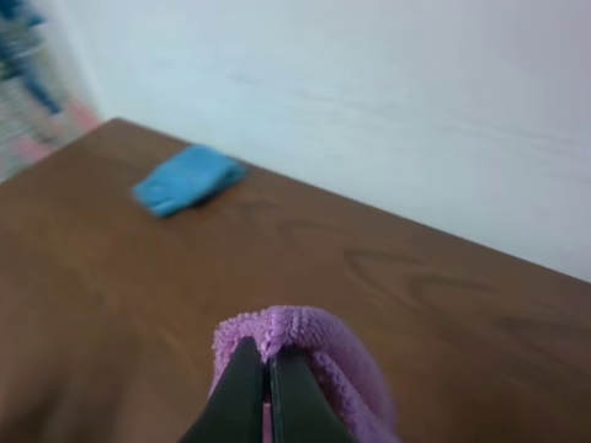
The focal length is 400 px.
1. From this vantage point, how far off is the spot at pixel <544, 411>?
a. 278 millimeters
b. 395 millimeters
b. 395 millimeters
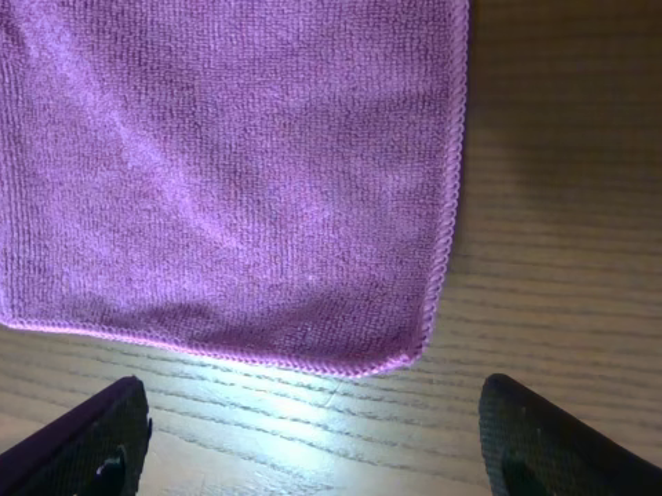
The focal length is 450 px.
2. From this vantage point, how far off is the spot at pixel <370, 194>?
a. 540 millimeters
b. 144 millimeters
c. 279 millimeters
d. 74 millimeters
b. 144 millimeters
